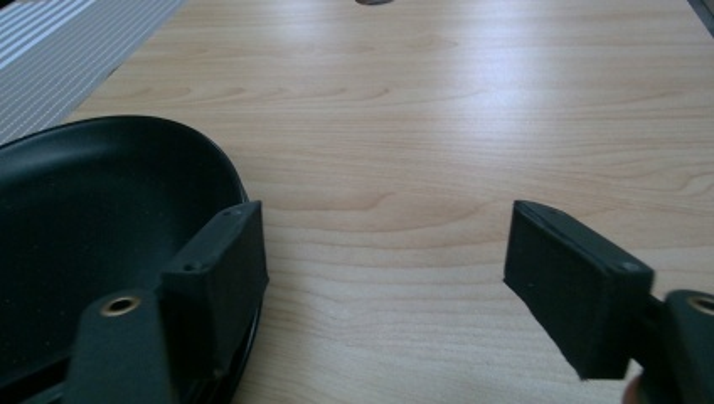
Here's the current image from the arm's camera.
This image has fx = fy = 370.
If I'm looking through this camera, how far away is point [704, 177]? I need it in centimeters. 18.1 centimeters.
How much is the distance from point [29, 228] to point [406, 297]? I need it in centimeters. 20.7 centimeters.
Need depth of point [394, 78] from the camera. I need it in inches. 10.7 inches.
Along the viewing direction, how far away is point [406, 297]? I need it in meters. 0.166 meters.
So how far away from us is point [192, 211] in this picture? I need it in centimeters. 19.1 centimeters.
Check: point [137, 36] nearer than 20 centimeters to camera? No.
